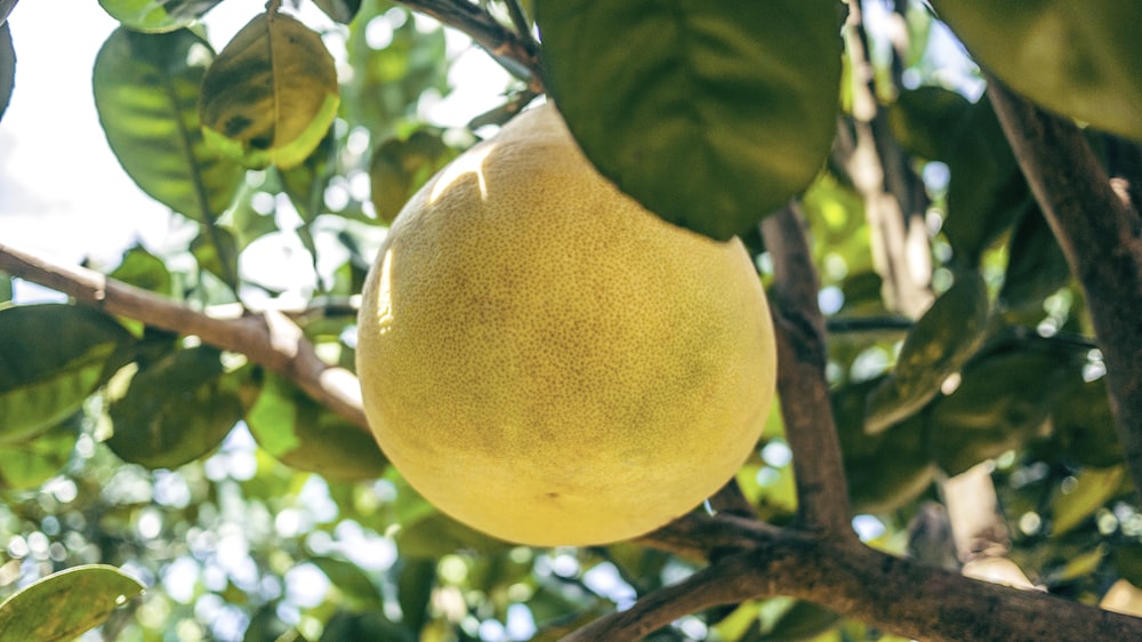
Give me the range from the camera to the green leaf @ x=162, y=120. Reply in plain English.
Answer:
The green leaf @ x=162, y=120 has a depth from the camera of 0.613 meters.
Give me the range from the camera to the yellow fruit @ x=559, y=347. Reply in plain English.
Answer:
The yellow fruit @ x=559, y=347 has a depth from the camera of 0.460 meters.
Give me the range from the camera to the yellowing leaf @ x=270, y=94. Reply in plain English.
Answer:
The yellowing leaf @ x=270, y=94 has a depth from the camera of 0.517 meters.
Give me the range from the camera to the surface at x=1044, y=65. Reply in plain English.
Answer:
The surface at x=1044, y=65 has a depth from the camera of 0.323 meters.
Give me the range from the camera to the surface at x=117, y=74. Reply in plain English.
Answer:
The surface at x=117, y=74 has a depth from the camera of 0.598 meters.
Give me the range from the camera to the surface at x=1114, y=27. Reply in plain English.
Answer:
The surface at x=1114, y=27 has a depth from the camera of 0.321 meters.
